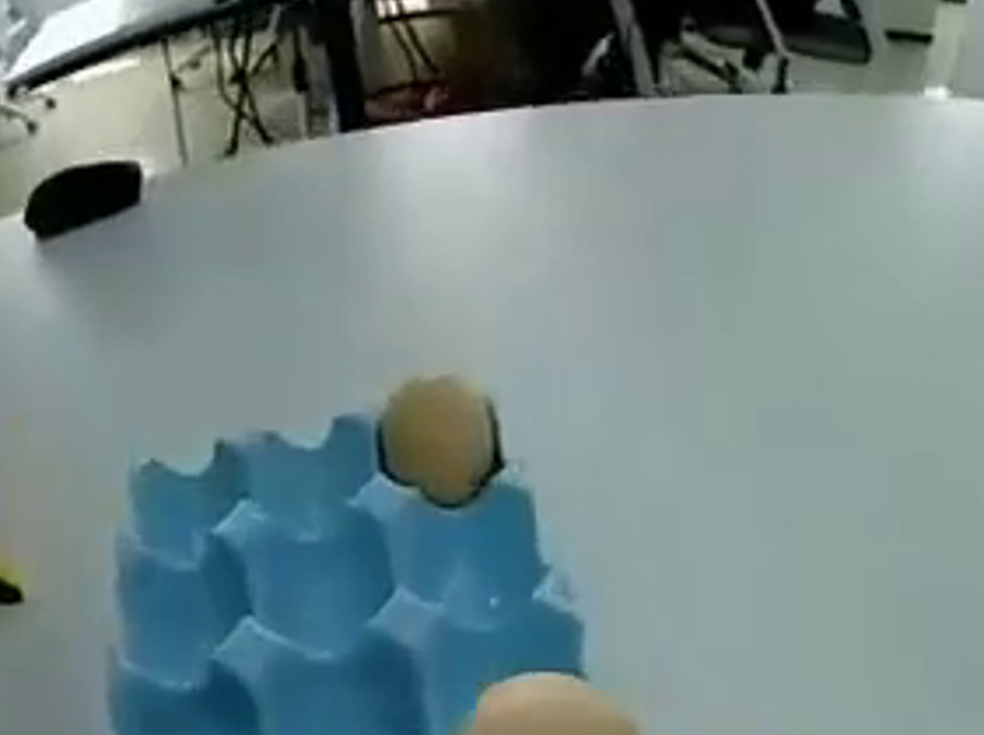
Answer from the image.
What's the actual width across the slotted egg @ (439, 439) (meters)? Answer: 0.04 m
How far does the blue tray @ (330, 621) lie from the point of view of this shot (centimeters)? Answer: 21 cm
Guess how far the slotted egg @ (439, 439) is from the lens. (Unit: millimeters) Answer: 245 mm
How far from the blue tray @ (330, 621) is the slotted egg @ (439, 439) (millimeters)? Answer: 71 mm
